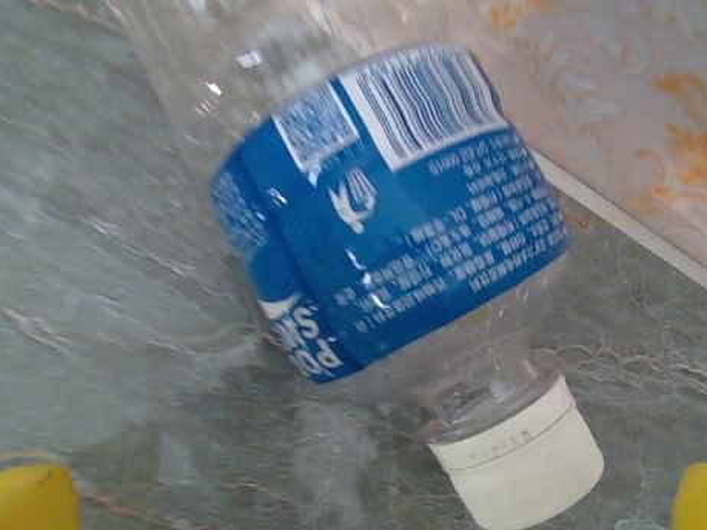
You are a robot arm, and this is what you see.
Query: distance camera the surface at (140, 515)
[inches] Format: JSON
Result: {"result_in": 5.5}
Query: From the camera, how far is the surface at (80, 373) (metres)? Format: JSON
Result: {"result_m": 0.143}
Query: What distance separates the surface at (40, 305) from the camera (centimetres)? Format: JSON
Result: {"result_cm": 14.5}
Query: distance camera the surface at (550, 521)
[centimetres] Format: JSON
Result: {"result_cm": 15.5}
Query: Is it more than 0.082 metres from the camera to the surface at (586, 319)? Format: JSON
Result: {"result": true}
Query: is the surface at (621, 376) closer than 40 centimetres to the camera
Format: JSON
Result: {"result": true}
